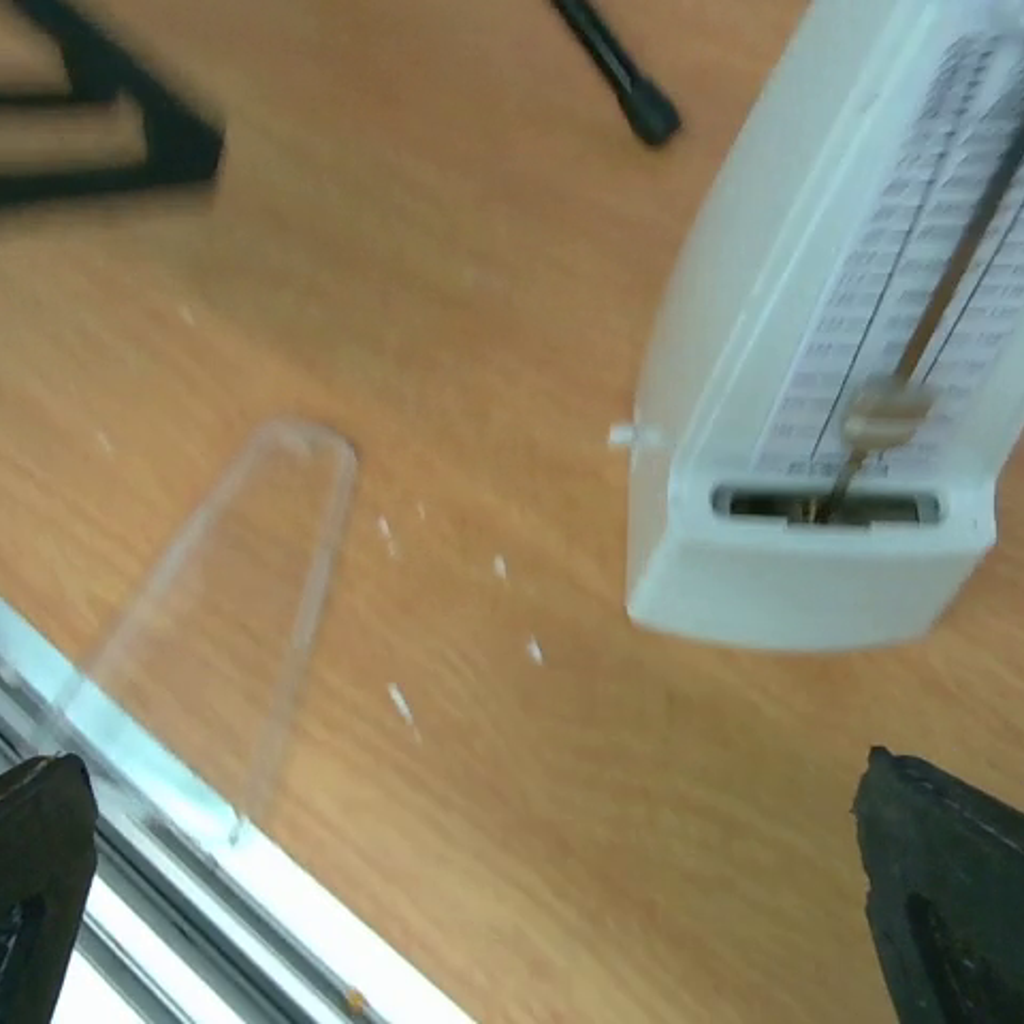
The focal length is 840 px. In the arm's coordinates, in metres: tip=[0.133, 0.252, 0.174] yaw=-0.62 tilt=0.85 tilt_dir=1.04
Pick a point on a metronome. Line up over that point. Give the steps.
Metronome: pixel (820, 566)
Where the gripper would land: (528, 837)
Gap right in the image ≈ 0.078 m
Gap up in the image ≈ 0.063 m
Image right, in the arm's axes = (cos(yaw), sin(yaw)) = (cos(-0.62), sin(-0.62)) = (0.814, -0.581)
Image up, in the arm's axes = (-sin(yaw), cos(yaw)) = (0.581, 0.814)
Move = gap right × image right + gap up × image up = 0.078 × (0.814, -0.581) + 0.063 × (0.581, 0.814) = (0.100, 0.006) m
Goal = tip + move = (0.133, 0.252) + (0.100, 0.006) = (0.233, 0.258) m
Distance to move = √(0.100² + 0.006²) = 0.100 m
Lined up before the move (within 0.02 m)? 0.100 ≥ 0.02, so no
